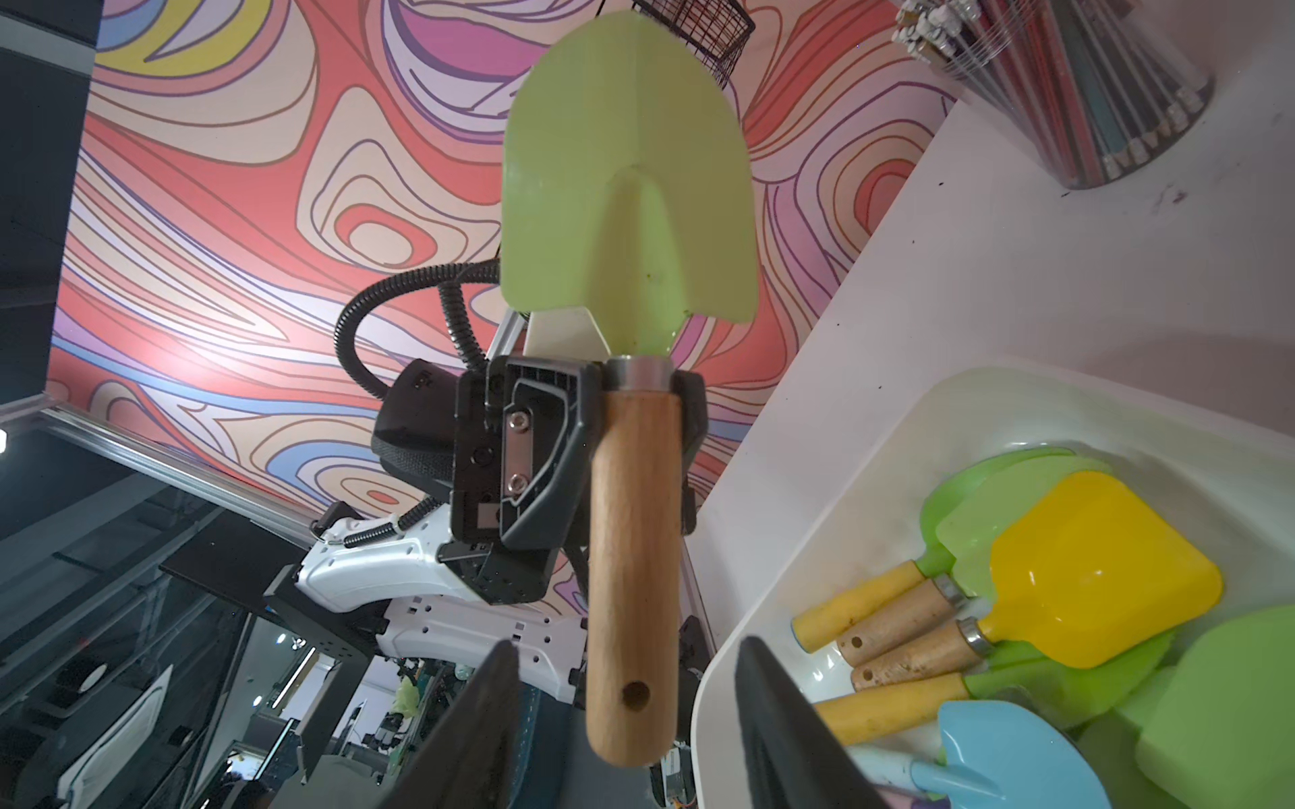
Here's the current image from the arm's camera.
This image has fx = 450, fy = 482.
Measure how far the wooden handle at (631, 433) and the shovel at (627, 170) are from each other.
Estimated: 6.4 cm.
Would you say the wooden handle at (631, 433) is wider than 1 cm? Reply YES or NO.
YES
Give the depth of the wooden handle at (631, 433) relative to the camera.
It's about 11.3 cm away.
